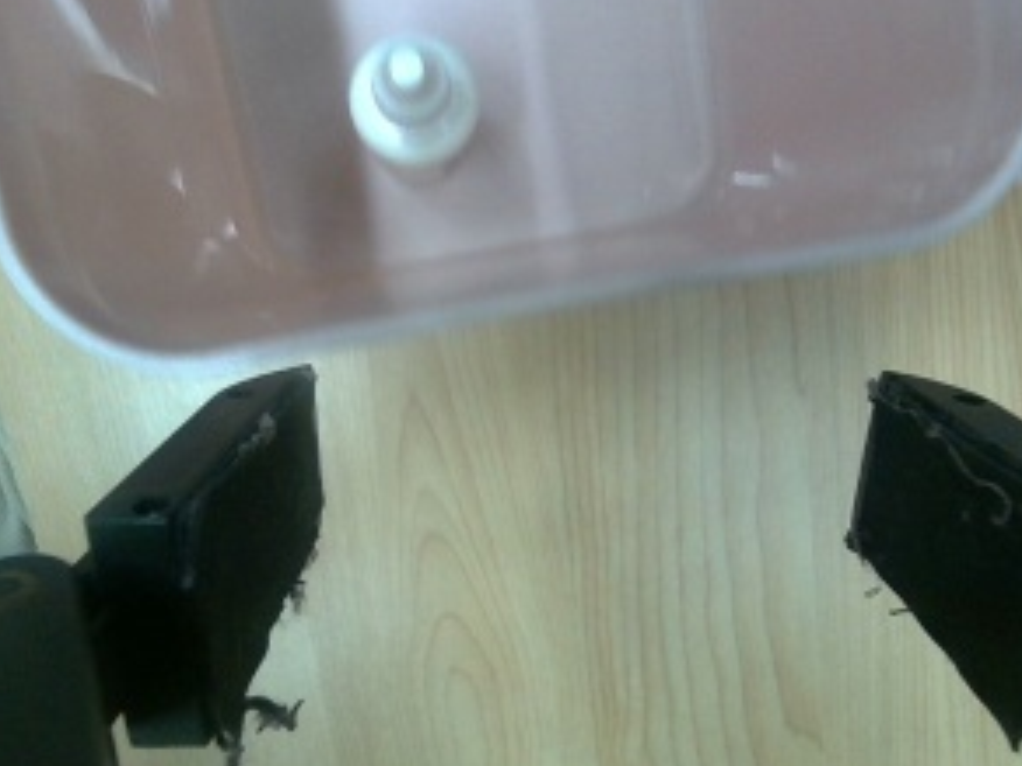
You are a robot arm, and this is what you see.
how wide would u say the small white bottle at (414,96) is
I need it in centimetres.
approximately 3.8 centimetres
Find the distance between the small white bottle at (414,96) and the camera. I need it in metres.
approximately 0.226 metres
